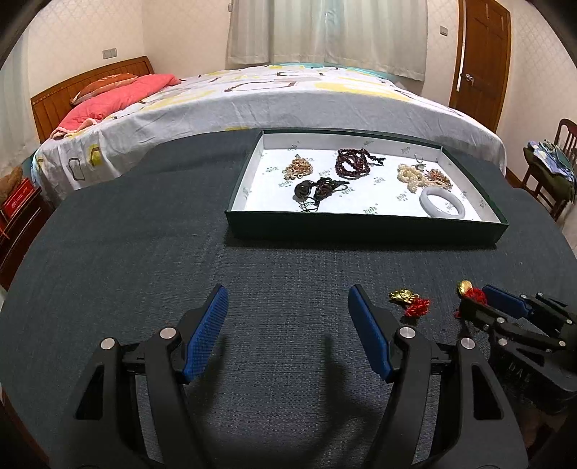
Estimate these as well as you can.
point-to-point distance the spot at pixel <127, 86>–the spot at pixel <296, 187> (meters) ... 1.40
point-to-point distance the spot at pixel <332, 361>–the spot at pixel <141, 368> (meters) ... 0.12
point-to-point distance the spot at pixel <320, 52>–the spot at pixel <127, 211> (meters) ... 1.80
nearest to cam (the spot at pixel <296, 187>|the spot at pixel <141, 368>) ... spot at pixel <141, 368>
